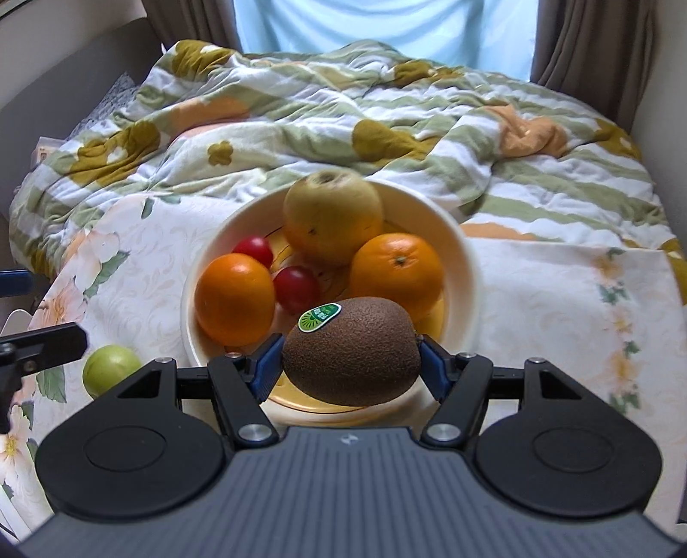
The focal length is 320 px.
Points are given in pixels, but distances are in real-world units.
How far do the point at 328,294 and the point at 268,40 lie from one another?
150.1cm

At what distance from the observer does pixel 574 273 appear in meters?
0.220

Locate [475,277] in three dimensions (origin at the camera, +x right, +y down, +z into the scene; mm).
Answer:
(78, 8, 186)

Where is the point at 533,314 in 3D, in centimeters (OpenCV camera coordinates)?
(13.5, 3.7, 20.2)

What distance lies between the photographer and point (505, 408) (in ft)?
0.505

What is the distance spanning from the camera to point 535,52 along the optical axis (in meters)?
0.863

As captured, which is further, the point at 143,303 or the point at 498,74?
the point at 498,74

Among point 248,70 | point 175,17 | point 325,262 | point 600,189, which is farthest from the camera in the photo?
point 175,17

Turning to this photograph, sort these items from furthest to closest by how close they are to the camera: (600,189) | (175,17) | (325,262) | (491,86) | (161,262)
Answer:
(175,17) → (491,86) → (600,189) → (161,262) → (325,262)

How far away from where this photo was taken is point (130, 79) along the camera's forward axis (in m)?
0.982

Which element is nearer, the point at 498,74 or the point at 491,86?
the point at 491,86

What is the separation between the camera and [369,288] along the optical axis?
0.588 feet

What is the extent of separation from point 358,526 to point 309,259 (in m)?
0.183

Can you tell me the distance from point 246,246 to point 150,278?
114 mm

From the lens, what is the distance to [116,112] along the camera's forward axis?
78.1 cm

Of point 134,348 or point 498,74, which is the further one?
point 498,74

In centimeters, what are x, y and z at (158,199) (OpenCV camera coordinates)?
(-22.2, -7.5, 32.3)

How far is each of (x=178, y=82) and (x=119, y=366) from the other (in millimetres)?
1005

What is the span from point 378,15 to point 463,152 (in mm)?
946

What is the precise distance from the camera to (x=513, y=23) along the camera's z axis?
33.81 inches

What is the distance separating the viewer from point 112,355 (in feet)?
0.533

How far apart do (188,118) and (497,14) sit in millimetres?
1169

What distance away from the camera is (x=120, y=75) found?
0.950 metres
